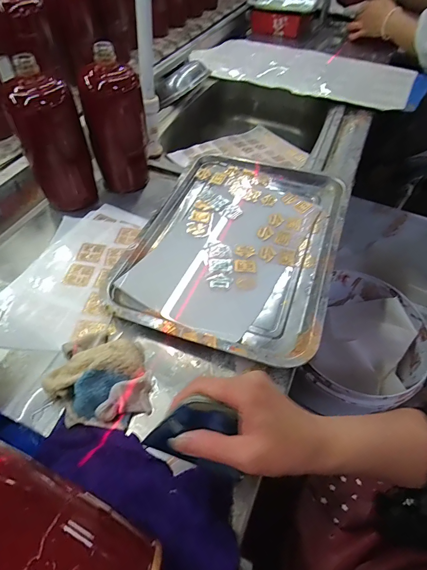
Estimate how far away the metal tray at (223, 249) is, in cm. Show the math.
Endpoints: (100, 288), (321, 333)
Real size ≈ 31.2 cm
Size in the image = √((321 − 100)² + (333 − 288)²) = 226 px
Focal length ≈ 340 px
Depth = focal length × real size / size in the image = 340 × 31.2 / 226 = 46.9 cm
